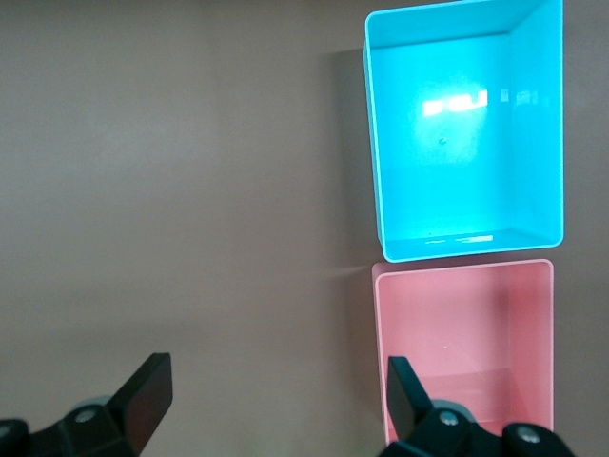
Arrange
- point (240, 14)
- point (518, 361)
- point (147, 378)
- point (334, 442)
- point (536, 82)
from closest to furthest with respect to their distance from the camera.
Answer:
point (147, 378) → point (536, 82) → point (240, 14) → point (518, 361) → point (334, 442)

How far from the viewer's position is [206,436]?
2.125 ft

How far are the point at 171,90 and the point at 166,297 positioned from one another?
33.4cm

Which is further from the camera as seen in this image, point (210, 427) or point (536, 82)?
point (210, 427)

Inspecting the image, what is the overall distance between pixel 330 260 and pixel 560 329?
396 millimetres

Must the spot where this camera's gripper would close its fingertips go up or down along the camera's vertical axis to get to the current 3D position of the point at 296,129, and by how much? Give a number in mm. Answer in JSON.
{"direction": "up", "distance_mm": 215}

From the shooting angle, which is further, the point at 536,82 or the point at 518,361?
the point at 518,361

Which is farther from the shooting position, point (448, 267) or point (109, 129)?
point (109, 129)

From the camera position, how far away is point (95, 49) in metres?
0.566

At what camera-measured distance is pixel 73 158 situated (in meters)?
0.590

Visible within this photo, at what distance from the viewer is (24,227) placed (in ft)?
1.992

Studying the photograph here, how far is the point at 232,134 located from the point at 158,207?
169 mm

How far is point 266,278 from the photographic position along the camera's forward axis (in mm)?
606

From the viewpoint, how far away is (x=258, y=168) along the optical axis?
22.92 inches

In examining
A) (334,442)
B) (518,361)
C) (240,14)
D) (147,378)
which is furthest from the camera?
(334,442)

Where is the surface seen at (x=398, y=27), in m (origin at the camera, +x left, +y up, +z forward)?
(-0.123, 0.274, 0.494)

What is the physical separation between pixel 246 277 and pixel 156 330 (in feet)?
0.603

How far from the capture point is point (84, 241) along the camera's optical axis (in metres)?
0.607

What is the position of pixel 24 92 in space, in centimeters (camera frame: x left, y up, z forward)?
(44.8, 21.7, 57.8)

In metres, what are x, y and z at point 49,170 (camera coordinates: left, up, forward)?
(0.420, 0.096, 0.594)

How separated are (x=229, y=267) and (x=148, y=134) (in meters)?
0.247

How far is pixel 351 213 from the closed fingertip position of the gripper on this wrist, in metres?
0.440

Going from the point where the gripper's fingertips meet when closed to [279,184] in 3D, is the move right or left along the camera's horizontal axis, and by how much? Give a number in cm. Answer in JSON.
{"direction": "left", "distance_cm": 3.3}

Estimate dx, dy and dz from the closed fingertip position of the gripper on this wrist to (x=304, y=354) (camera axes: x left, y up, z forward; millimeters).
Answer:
(-6, -151, 457)

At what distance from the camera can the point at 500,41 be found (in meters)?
0.545

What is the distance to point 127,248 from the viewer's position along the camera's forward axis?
1.990 feet

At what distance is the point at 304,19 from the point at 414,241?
1.233 ft
